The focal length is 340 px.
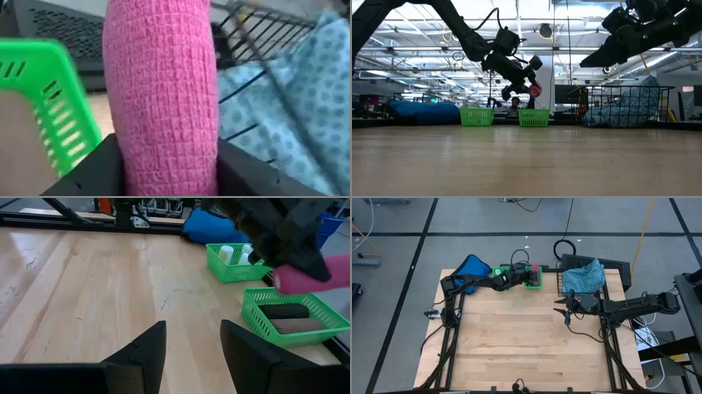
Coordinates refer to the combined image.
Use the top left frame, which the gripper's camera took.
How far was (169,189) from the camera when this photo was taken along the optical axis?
0.275 feet

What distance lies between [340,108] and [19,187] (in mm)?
337

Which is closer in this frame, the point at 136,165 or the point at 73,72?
the point at 136,165

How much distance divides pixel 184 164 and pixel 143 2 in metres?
0.04

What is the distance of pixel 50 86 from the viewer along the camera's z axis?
0.20 metres

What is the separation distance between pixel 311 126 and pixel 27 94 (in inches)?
12.09

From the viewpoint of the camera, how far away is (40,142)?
0.19m

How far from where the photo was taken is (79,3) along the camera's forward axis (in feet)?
5.65

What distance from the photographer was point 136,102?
87 millimetres

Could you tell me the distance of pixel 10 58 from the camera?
173 millimetres

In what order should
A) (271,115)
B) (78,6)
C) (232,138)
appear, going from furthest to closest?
(78,6) → (271,115) → (232,138)

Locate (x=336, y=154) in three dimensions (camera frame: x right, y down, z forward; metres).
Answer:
(0.164, 0.057, 0.378)

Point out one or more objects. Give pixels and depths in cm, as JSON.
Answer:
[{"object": "brown roll", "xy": [17, 143], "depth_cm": 17.5}, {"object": "pink roll", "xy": [161, 90], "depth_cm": 8.6}]

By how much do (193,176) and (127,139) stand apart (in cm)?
1.9

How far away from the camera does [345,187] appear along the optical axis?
14.59 inches

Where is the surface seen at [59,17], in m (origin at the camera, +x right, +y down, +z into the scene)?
(-0.244, -0.171, 0.698)

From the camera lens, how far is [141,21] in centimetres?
8.8

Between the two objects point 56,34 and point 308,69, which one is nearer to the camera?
point 308,69
